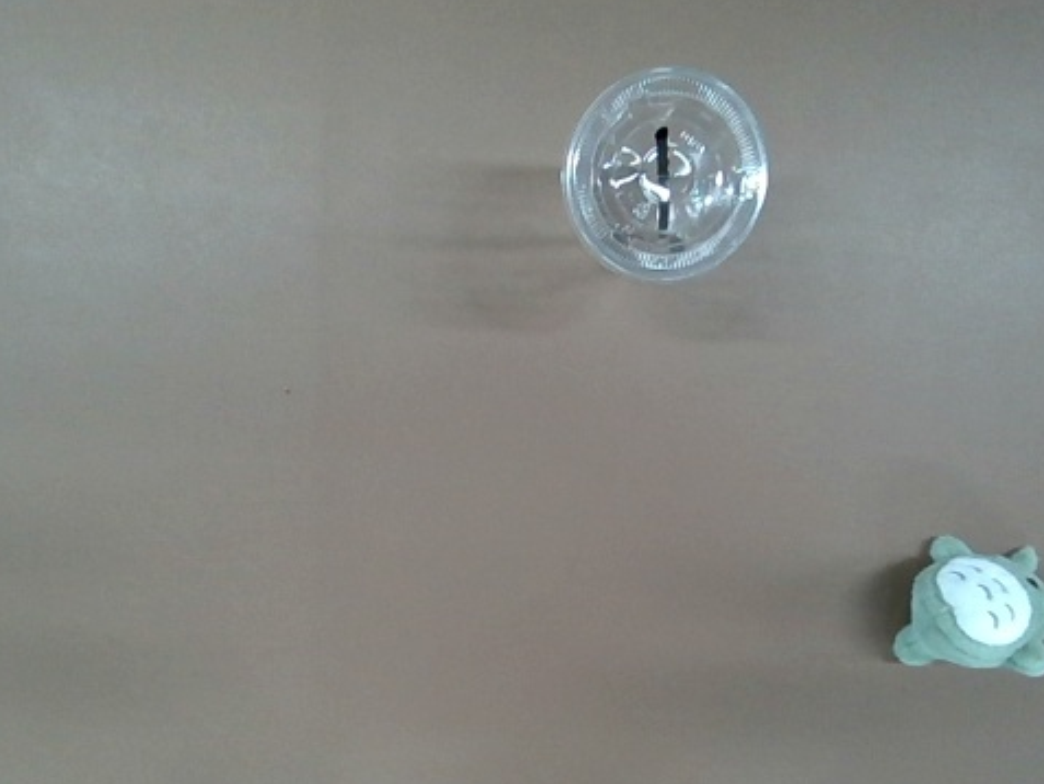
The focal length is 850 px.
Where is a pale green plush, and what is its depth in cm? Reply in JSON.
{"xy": [986, 612], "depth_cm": 54.0}
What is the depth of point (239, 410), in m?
0.572
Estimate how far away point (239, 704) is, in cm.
61.8
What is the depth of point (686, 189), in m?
0.410
